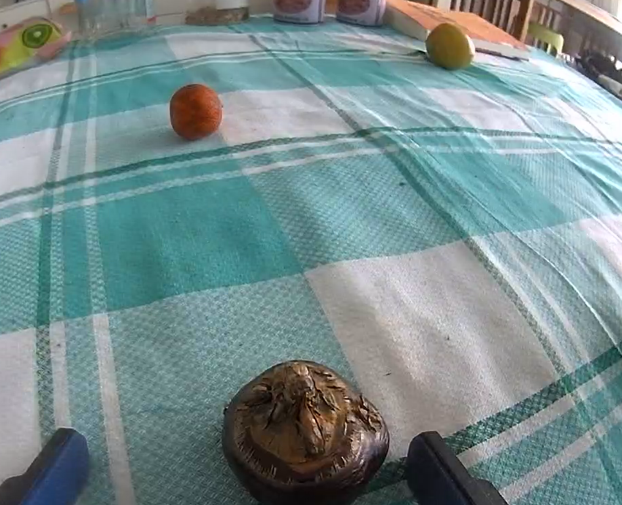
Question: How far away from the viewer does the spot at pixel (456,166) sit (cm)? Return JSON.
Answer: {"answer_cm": 23.8}

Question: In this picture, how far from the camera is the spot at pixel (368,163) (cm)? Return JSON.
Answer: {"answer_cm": 22.2}

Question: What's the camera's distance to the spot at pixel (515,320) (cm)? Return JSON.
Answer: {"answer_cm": 15.4}

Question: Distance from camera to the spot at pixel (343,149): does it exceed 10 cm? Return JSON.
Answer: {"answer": true}

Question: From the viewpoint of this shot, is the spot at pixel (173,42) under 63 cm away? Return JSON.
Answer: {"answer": true}

